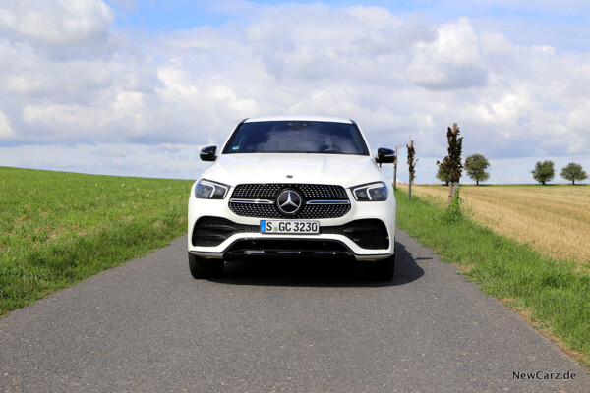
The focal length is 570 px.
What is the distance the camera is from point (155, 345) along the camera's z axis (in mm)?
3863

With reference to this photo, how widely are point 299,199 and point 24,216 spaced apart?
12.1 metres

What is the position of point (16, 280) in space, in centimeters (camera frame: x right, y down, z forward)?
(-277, 83, 561)

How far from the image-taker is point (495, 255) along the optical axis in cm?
766

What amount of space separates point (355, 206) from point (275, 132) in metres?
2.00

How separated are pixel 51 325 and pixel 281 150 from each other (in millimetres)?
3420

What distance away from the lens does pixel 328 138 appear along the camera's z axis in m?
7.15

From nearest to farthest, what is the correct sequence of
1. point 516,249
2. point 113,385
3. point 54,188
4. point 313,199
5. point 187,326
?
point 113,385 → point 187,326 → point 313,199 → point 516,249 → point 54,188

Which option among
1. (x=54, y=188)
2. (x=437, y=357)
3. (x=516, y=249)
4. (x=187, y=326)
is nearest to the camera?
(x=437, y=357)

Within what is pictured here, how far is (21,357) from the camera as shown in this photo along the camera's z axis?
11.8 feet

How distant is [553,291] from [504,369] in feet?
7.79

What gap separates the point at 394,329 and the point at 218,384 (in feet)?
5.55

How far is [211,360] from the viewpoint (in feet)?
11.7

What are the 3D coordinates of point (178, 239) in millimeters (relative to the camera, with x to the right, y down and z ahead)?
(-2135, 784, 10367)

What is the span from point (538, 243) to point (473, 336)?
883cm

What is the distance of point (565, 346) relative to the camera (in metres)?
3.91

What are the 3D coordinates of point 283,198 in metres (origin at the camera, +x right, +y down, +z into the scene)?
(-0.11, 0.02, 5.58)

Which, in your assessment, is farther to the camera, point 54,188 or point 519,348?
point 54,188

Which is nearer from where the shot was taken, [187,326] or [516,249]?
[187,326]

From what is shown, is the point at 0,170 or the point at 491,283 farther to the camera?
the point at 0,170

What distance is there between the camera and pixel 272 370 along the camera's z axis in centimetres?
337

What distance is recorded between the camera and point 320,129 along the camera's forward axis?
7.30 meters

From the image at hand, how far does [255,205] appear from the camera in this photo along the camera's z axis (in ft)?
18.5
